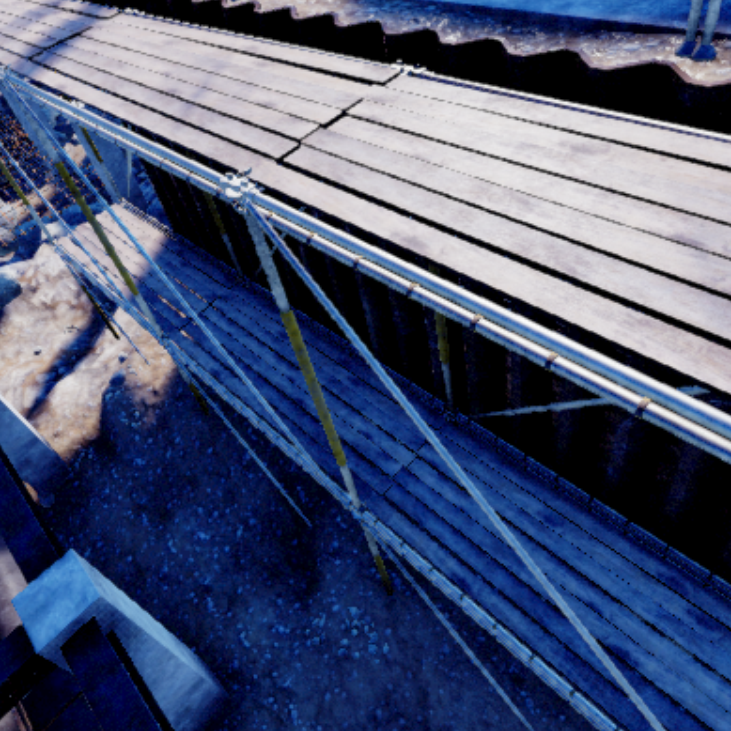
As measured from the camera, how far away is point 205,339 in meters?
8.31

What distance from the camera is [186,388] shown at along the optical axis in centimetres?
1031

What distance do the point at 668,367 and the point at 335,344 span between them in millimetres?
6132

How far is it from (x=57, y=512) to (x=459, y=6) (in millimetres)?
10142

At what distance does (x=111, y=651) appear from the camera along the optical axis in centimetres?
504

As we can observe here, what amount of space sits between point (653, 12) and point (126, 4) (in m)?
5.51

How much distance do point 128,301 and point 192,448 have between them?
9.00 feet

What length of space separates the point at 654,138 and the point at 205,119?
8.89 feet

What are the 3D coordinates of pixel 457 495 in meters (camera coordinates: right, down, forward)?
(0.90, 1.26, 6.29)

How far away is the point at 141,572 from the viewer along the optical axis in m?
9.44

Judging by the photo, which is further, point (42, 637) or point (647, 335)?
point (42, 637)

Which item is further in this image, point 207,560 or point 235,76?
point 207,560

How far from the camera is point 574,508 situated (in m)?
6.02

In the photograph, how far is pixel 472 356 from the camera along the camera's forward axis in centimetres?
600

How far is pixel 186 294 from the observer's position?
897 centimetres

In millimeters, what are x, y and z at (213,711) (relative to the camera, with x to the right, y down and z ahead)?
(-1871, 4117, 7636)

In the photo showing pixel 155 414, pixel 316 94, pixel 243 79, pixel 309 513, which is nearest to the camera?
pixel 316 94

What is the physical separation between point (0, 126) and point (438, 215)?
848 inches

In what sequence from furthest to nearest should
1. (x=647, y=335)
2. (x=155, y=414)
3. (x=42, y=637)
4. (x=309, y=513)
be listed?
(x=155, y=414)
(x=309, y=513)
(x=42, y=637)
(x=647, y=335)

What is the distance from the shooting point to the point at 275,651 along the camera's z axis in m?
8.20

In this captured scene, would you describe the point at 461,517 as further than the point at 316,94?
Yes

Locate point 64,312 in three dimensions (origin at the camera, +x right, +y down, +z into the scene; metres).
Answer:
(-7.37, -1.32, 14.15)

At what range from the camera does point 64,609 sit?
5.16m
